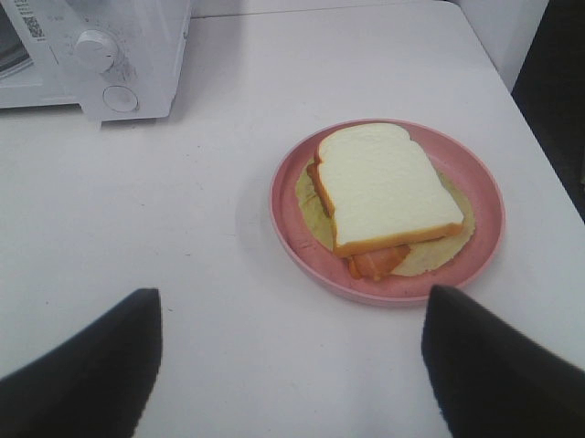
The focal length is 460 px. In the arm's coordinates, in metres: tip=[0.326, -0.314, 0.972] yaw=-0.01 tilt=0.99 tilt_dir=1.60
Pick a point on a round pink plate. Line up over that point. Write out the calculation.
Round pink plate: pixel (475, 182)
Where the gripper would land: below the picture
Offset right in the picture ≈ 0.168 m
Offset up in the picture ≈ 0.221 m
Picture right, in the arm's axes = (cos(yaw), sin(yaw)) = (cos(-0.01), sin(-0.01)) = (1.000, -0.010)
Picture up, in the arm's axes = (-sin(yaw), cos(yaw)) = (0.010, 1.000)
Move = offset right * picture right + offset up * picture up = 0.168 * (1.000, -0.010) + 0.221 * (0.010, 1.000) = (0.170, 0.219) m
Goal = tip + move = (0.326, -0.314) + (0.170, 0.219) = (0.496, -0.095) m
Length of the move = sqrt(0.170^2 + 0.219^2) = 0.277 m
Lined up to begin with (within 0.02 m)? 0.277 >= 0.02, so no
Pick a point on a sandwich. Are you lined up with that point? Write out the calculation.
Sandwich: pixel (384, 187)
Where the gripper would land: below the picture
Offset right in the picture ≈ 0.075 m
Offset up in the picture ≈ 0.194 m
Picture right, in the arm's axes = (cos(yaw), sin(yaw)) = (cos(-0.01), sin(-0.01)) = (1.000, -0.010)
Picture up, in the arm's axes = (-sin(yaw), cos(yaw)) = (0.010, 1.000)
Move = offset right * picture right + offset up * picture up = 0.075 * (1.000, -0.010) + 0.194 * (0.010, 1.000) = (0.077, 0.193) m
Goal = tip + move = (0.326, -0.314) + (0.077, 0.193) = (0.403, -0.121) m
Length of the move = sqrt(0.077^2 + 0.193^2) = 0.208 m
Lined up (within 0.02 m)? 0.208 >= 0.02, so no
